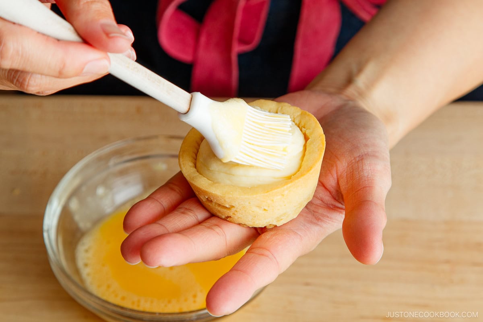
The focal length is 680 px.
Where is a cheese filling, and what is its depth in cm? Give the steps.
Location: (250, 171)
Edges: (199, 172), (302, 157)
Size in the image = √((302 − 199)² + (172 − 157)²) = 104 px
True size ≈ 5.0 cm
Distance = focal length × true size ÷ size in the image = 680 × 5.0 ÷ 104 = 32.7 cm
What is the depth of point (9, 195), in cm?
41.3
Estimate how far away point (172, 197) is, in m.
0.351
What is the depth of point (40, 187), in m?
0.418
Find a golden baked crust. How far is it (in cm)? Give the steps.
Location: (264, 195)
Edges: (199, 198), (322, 156)
Size in the image = √((322 − 199)² + (198 − 156)²) = 130 px
True size ≈ 6.1 cm
Distance = focal length × true size ÷ size in the image = 680 × 6.1 ÷ 130 = 31.9 cm
